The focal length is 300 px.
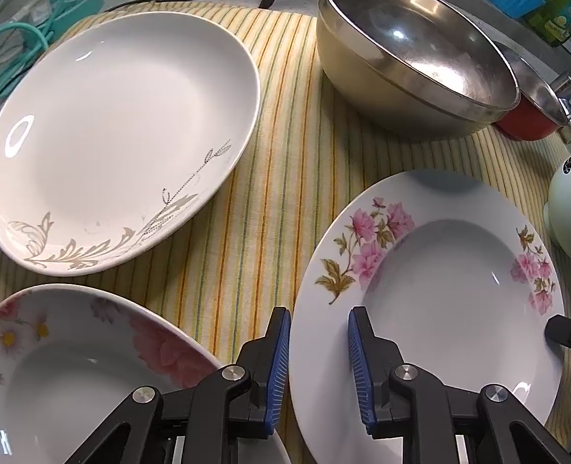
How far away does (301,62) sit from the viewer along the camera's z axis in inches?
7.72

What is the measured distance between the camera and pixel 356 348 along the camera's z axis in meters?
0.10

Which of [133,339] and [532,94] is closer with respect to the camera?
[133,339]

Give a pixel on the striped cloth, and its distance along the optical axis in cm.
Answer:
(276, 187), 15.9 cm

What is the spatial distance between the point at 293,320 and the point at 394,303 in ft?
0.20

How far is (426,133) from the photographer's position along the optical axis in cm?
15.6

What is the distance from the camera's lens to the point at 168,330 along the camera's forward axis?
0.331 feet

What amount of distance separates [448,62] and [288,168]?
15.8cm

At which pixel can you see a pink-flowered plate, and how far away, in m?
[442,276], 0.153 m

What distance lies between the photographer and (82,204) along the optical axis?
13.7 cm

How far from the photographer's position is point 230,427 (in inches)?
2.55

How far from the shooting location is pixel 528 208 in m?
0.19

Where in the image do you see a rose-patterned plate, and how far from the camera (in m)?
[81,383], 0.106 m

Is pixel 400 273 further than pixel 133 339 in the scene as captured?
Yes

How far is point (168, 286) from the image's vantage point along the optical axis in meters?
0.14

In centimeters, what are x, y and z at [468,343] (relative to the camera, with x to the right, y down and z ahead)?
(10.7, 6.6, 14.4)

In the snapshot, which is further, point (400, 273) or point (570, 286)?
point (570, 286)

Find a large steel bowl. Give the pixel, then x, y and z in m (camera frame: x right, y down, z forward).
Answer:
[413, 57], at (0.094, -0.135, 0.186)

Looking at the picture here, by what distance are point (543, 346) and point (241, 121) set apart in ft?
0.79

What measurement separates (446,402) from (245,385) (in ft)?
0.18

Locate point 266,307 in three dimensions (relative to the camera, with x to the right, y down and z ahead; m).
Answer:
(-0.009, 0.036, 0.141)
